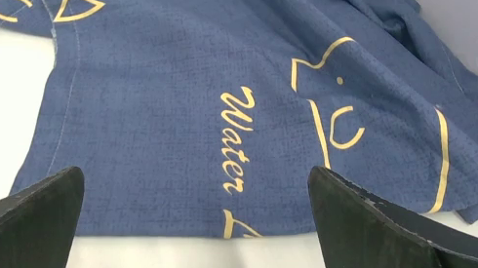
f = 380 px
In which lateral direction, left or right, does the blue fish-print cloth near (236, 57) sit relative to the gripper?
Right

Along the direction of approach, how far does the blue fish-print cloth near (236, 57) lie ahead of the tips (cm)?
About 16.3 cm

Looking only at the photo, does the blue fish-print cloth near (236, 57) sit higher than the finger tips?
Yes

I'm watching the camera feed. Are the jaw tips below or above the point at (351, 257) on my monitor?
Above

